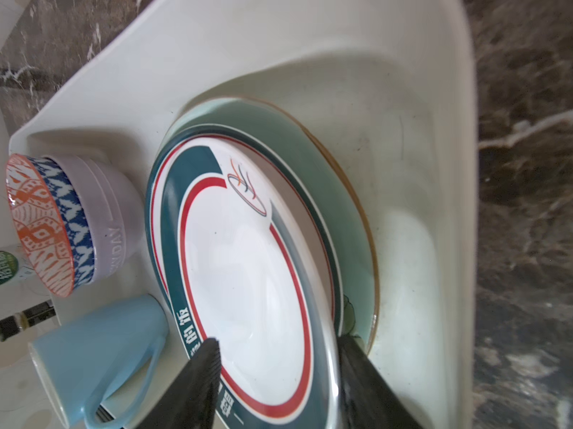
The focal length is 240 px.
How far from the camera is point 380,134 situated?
122mm

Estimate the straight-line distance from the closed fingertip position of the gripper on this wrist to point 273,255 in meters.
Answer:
0.04

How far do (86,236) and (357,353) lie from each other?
207 millimetres

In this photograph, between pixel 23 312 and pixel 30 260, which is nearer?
pixel 30 260

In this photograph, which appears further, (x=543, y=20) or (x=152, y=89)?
(x=152, y=89)

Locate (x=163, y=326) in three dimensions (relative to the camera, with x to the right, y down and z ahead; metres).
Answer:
(-0.144, 0.122, 0.275)

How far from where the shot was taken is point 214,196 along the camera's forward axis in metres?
0.14

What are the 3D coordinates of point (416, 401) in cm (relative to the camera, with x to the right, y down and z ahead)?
(7.4, 10.0, 14.0)

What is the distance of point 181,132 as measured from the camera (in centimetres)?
14.7

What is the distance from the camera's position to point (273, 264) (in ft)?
0.40

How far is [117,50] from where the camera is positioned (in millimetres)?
99

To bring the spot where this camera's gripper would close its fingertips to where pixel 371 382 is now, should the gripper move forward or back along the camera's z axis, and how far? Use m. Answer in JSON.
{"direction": "back", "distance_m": 0.025}

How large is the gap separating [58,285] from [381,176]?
0.944 feet

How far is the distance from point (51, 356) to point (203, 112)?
234mm

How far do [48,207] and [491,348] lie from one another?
1.202ft

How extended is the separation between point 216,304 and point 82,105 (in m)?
0.15

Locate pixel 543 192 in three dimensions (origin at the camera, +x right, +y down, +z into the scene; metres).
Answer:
(0.103, -0.008, 0.100)

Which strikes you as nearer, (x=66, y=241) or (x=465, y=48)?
(x=465, y=48)

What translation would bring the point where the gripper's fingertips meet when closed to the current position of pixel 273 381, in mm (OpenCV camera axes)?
(-4, 41, 45)

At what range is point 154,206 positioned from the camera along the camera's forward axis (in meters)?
0.19

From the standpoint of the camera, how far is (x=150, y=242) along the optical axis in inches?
8.04

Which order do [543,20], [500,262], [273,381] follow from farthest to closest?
1. [273,381]
2. [500,262]
3. [543,20]

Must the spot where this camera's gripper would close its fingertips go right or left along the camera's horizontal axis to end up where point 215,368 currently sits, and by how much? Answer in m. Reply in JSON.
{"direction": "left", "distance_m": 0.022}

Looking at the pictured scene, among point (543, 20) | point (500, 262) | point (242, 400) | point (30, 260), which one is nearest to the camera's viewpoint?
point (543, 20)

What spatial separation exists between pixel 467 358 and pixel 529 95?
0.12 meters

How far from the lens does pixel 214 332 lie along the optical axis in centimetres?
18.8

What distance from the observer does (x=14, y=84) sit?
1.306 feet
